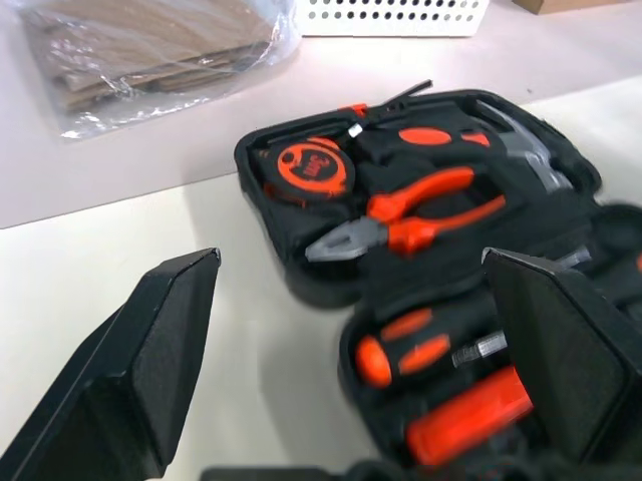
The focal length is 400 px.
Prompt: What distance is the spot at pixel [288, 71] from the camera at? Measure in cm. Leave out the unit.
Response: 38

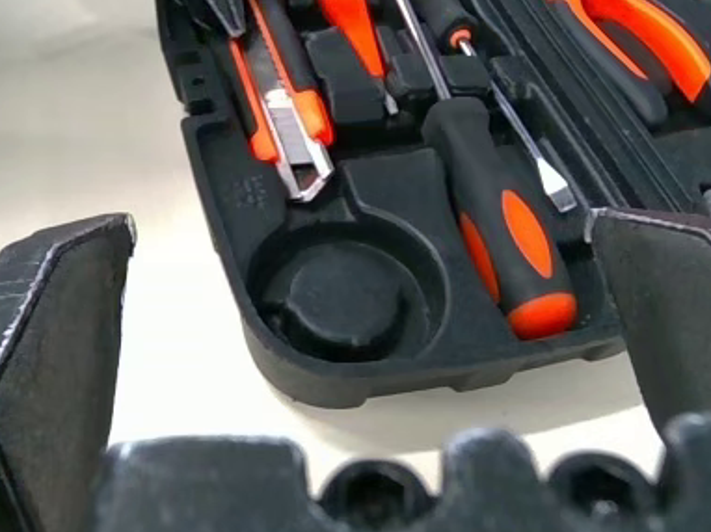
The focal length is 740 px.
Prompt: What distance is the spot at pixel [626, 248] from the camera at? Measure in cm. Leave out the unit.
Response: 10

